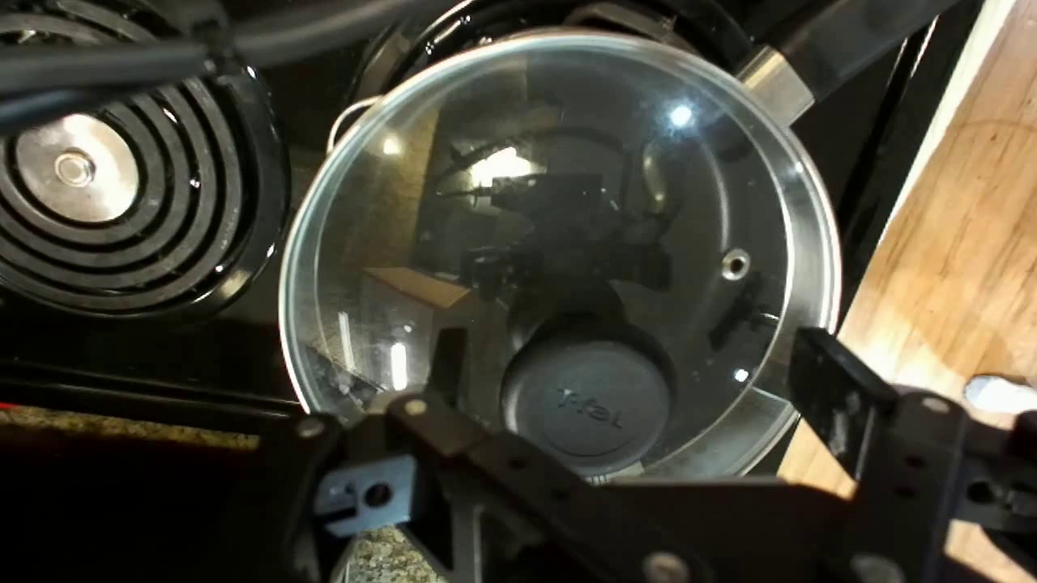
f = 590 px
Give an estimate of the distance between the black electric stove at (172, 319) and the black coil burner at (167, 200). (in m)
about 0.070 m
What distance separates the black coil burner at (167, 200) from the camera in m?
about 0.297 m
